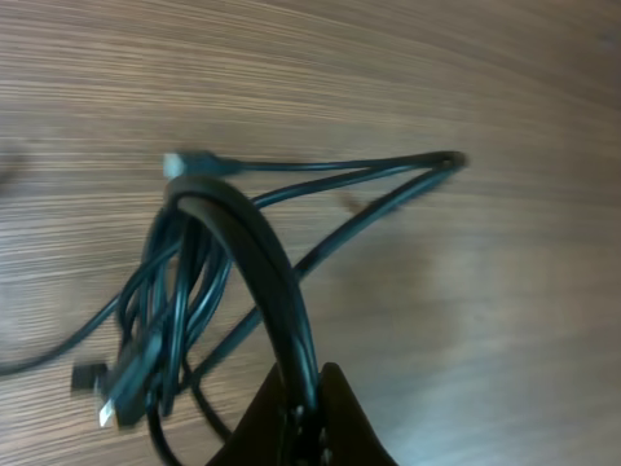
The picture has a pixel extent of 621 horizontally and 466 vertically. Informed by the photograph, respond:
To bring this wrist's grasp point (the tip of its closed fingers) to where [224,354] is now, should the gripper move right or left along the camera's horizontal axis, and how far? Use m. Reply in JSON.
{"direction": "left", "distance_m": 0.057}

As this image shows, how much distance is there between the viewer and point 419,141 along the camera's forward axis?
1.196 ft

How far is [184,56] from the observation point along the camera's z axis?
0.275 meters

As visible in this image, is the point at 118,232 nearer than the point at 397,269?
Yes

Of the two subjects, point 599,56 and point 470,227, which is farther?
point 599,56

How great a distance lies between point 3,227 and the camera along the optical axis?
9.03 inches

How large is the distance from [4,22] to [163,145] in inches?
4.13

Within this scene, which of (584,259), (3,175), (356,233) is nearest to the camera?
(3,175)

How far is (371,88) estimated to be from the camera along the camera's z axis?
0.343 metres

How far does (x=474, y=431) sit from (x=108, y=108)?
404 millimetres

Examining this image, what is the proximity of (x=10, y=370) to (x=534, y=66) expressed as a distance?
20.30 inches

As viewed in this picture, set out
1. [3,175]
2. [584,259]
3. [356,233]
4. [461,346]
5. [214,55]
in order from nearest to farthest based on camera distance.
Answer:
[3,175]
[214,55]
[356,233]
[461,346]
[584,259]

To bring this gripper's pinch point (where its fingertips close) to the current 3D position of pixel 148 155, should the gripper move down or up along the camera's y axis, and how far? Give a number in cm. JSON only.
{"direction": "up", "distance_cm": 8.3}

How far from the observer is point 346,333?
1.074ft

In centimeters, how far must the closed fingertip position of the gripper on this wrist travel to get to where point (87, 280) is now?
20.2

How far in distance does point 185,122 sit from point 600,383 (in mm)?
528

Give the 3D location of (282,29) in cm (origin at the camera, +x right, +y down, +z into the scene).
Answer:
(-2.1, -15.0, 30.8)

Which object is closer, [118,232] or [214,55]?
[118,232]

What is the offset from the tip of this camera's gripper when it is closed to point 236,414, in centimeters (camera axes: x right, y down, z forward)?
(-5.0, 9.1, 19.2)

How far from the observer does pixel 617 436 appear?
0.495 metres

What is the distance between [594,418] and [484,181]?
31.4 cm

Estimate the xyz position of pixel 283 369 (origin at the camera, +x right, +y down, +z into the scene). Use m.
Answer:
(-0.005, 0.025, 0.078)

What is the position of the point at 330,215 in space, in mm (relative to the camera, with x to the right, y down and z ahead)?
(15, -13, 323)

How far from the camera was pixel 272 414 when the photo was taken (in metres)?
0.068

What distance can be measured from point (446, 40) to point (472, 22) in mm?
42

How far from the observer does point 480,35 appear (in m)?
0.400

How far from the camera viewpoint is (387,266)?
34.7 centimetres
